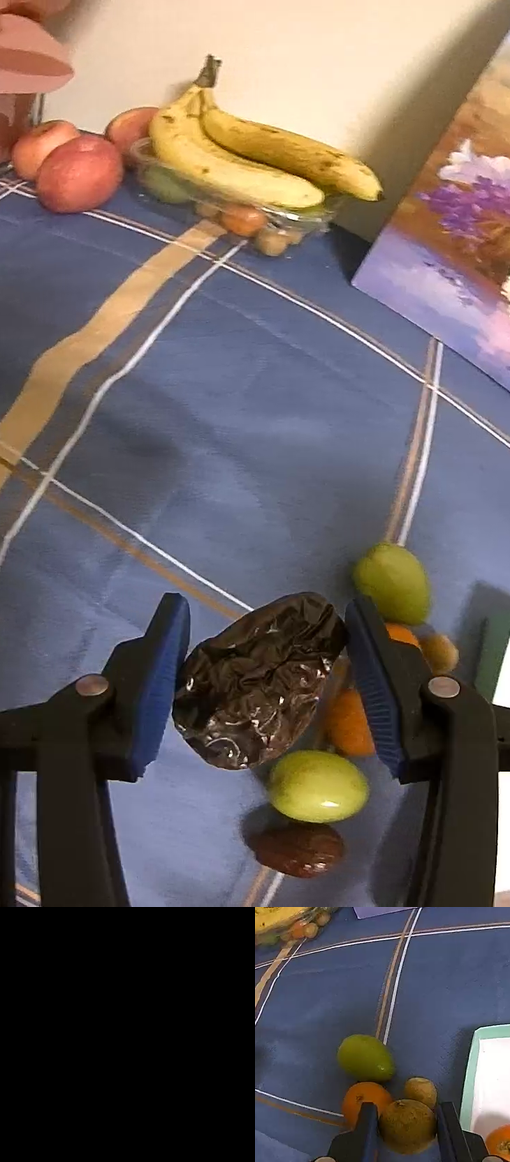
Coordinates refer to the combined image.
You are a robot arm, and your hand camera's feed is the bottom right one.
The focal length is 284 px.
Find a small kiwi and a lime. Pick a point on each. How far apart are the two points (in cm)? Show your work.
Small kiwi: at (420, 1091), depth ≈ 20.2 cm
Lime: at (365, 1057), depth ≈ 22.0 cm
Difference in the image plane ≈ 4.8 cm
Depth difference = 22.0 − 20.2 = 1.8 cm
Total distance = √(difference in the image plane² + depth difference²) = √(4.8² + 1.8²) = 5.1 cm
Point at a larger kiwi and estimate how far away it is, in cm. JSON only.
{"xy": [406, 1126], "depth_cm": 11.5}
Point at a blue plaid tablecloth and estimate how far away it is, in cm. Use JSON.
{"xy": [498, 960], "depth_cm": 26.3}
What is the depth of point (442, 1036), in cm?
24.0
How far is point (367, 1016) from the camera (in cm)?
28.1
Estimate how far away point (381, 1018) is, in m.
0.273
